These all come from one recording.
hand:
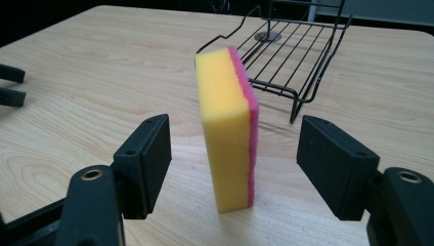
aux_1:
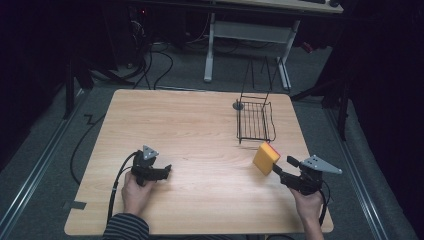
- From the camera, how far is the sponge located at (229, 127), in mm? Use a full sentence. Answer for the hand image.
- From the look of it, the sponge located at (229, 127) is 114 mm from the camera.
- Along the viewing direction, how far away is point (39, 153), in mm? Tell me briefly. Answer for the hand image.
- Measured from the camera, point (39, 153) is 253 mm away.
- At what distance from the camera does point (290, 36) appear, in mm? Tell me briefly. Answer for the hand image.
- The camera sees point (290, 36) at a depth of 394 mm.
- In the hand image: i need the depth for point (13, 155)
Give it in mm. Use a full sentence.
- The distance from the camera to point (13, 155) comes out to 256 mm.
